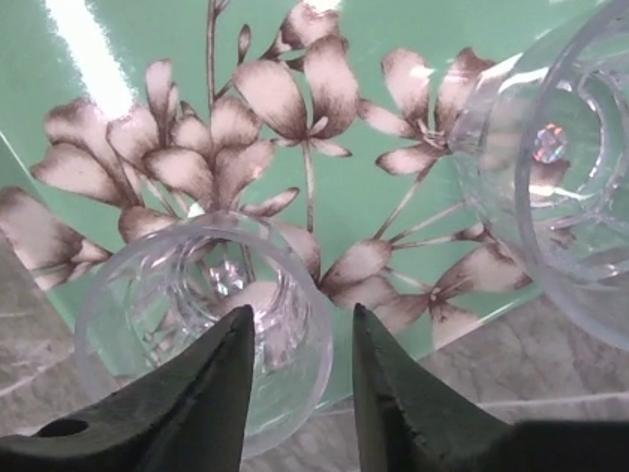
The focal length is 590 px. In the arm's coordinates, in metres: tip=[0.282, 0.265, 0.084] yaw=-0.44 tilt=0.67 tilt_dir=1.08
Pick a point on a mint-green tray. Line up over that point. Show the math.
Mint-green tray: pixel (274, 12)
Going straight down, the gripper lands at: (301, 268)
Error right in the picture ≈ -0.009 m
Error up in the picture ≈ 0.087 m
Picture right, in the arm's axes = (cos(yaw), sin(yaw)) = (cos(-0.44), sin(-0.44)) = (0.905, -0.426)
Picture up, in the arm's axes = (-sin(yaw), cos(yaw)) = (0.426, 0.905)
Move = error right × picture right + error up × picture up = -0.009 × (0.905, -0.426) + 0.087 × (0.426, 0.905) = (0.029, 0.083) m
Target = tip + move = (0.282, 0.265) + (0.029, 0.083) = (0.311, 0.348) m
Length of the move = √(0.029² + 0.083²) = 0.088 m
Lined up before moving (within 0.02 m)? 0.088 ≥ 0.02, so no
